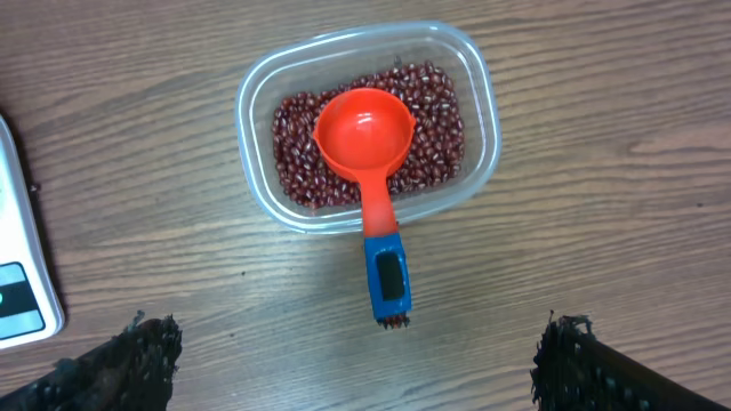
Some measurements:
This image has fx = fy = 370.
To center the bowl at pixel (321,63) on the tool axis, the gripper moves 0.028m to the left and 0.054m up.
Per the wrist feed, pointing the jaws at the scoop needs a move up.
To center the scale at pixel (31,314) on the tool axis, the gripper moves 0.249m to the left and 0.119m down.
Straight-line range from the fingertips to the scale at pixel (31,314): 0.310m.
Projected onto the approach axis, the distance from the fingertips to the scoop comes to 0.194m.
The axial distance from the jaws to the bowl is 0.182m.
